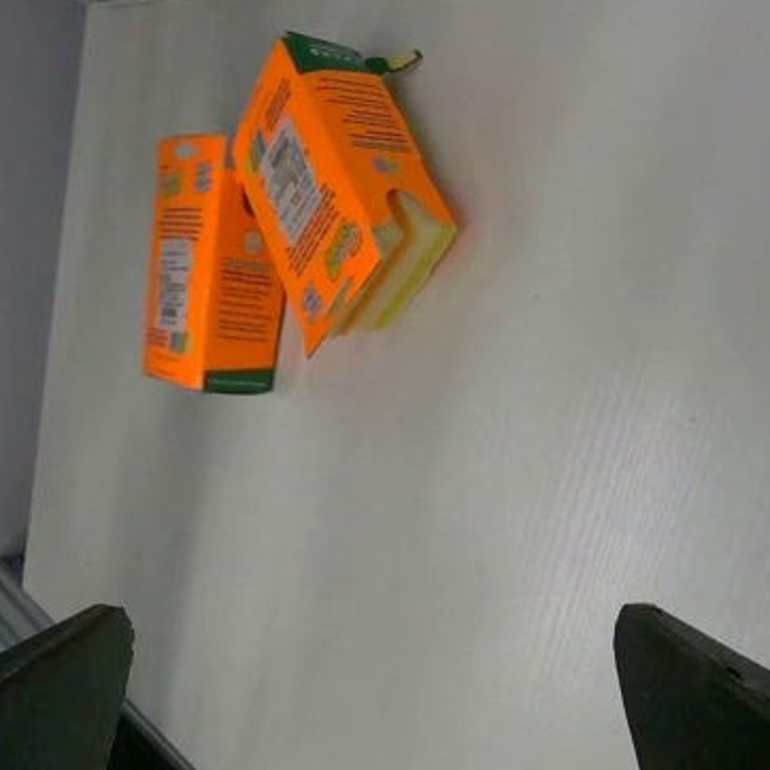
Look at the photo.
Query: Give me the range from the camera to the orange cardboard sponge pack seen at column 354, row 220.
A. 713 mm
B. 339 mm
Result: B
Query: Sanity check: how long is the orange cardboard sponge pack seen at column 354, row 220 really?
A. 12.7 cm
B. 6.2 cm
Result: A
